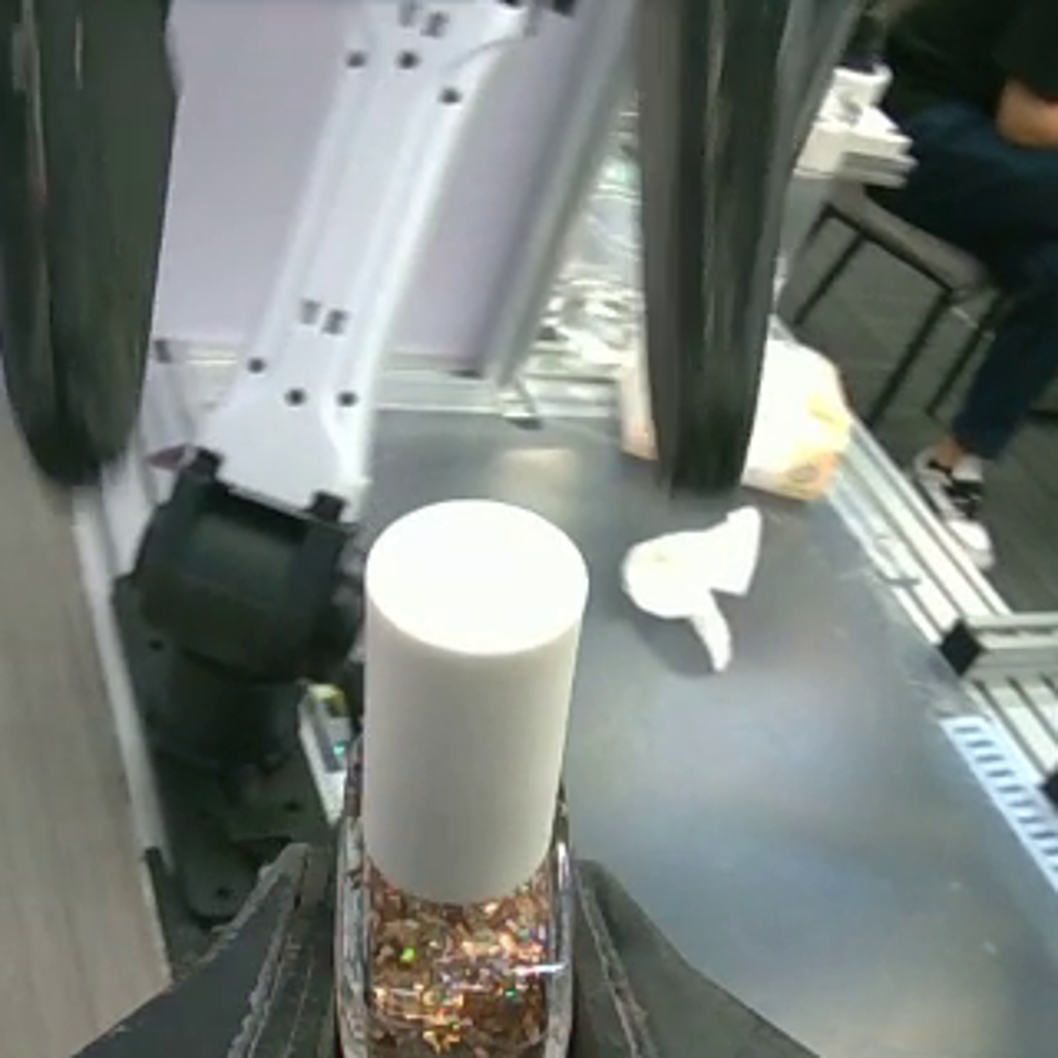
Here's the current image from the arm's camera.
- How wide is the white cap at (471, 580), so I know how far to open the claw?
- 0.014m
- How distant is the white cap at (471, 580) from the nail polish bottle at (451, 844)?
[A] 0.023m
[B] 0.012m
- [A]
- i need the depth for the nail polish bottle
[A] 0.101m
[B] 0.170m
[C] 0.060m
[D] 0.035m
- [A]
- In this picture, how far from the camera is the white cap at (471, 580)?
[A] 0.088m
[B] 0.050m
[C] 0.028m
[D] 0.016m
- [A]
